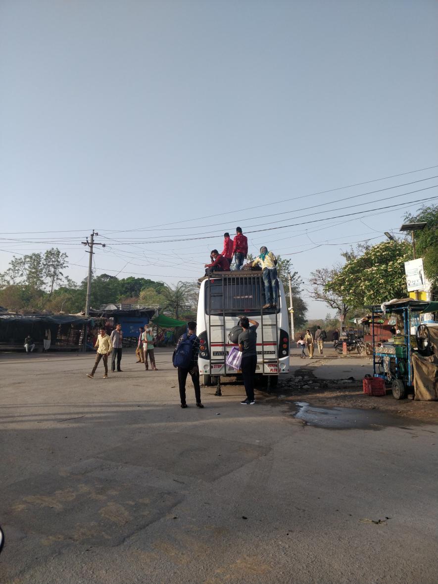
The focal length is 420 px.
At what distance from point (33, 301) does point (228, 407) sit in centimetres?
4894

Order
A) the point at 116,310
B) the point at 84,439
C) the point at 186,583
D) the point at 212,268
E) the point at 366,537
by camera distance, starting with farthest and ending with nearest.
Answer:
the point at 116,310, the point at 212,268, the point at 84,439, the point at 366,537, the point at 186,583

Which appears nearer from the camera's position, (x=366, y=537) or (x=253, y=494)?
(x=366, y=537)

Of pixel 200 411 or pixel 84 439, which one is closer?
pixel 84 439

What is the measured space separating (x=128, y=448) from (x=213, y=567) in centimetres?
295

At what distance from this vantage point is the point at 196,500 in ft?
12.7

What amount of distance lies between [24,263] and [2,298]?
908 centimetres

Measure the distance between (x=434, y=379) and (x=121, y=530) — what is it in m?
7.98

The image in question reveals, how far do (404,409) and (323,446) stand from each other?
3729 millimetres

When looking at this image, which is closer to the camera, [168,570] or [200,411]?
[168,570]

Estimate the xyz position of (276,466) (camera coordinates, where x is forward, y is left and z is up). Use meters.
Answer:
(4.88, -0.67, -2.03)

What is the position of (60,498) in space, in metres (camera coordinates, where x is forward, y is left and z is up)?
(3.87, 1.46, -1.90)

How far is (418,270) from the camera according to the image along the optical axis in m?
15.3

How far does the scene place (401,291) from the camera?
25.3m

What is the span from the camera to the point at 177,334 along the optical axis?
3953 centimetres

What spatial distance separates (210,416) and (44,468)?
3.47 meters

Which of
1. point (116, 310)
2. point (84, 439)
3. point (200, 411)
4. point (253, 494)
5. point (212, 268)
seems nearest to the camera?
point (253, 494)

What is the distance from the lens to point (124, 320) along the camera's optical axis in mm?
37719

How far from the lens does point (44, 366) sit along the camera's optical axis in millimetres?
18203

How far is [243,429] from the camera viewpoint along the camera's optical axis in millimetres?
6691

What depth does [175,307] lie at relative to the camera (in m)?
52.2

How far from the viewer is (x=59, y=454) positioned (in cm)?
522

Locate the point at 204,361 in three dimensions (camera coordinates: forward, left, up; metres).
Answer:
(10.18, 0.36, -1.67)
